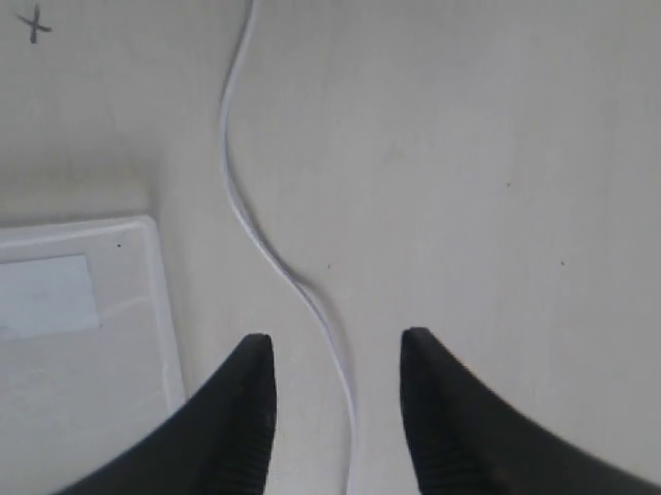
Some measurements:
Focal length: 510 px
fingertips to the tiny cross = left by 89 mm, up by 77 mm and forward by 65 mm
